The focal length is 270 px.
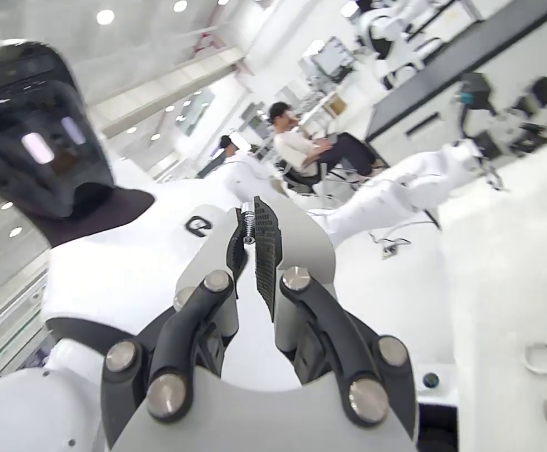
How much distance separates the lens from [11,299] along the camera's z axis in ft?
14.46

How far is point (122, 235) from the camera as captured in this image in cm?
32.8

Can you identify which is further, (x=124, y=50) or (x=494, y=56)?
(x=124, y=50)

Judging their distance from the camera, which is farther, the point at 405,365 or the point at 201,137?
the point at 201,137

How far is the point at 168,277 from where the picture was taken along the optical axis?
0.999 feet

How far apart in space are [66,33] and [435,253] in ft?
16.51

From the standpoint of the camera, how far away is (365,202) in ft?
1.89

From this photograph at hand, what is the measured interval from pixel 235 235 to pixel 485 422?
0.47m

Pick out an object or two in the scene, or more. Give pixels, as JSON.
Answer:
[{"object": "small screw", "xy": [247, 226]}]

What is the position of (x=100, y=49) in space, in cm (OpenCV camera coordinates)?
(-280.1, -283.4, 400.9)

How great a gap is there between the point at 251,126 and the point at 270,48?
1.95m

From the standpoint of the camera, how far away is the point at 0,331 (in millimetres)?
4266

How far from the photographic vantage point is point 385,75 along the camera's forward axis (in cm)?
197.3

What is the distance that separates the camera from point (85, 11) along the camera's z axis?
3.33 metres

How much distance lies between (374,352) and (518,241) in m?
0.59

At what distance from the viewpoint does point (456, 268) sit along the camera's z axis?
53.6cm

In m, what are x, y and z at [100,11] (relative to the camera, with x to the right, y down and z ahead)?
(-2.498, -3.071, 3.505)

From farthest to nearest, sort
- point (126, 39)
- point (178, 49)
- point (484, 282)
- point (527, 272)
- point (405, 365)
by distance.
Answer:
point (178, 49), point (126, 39), point (484, 282), point (527, 272), point (405, 365)
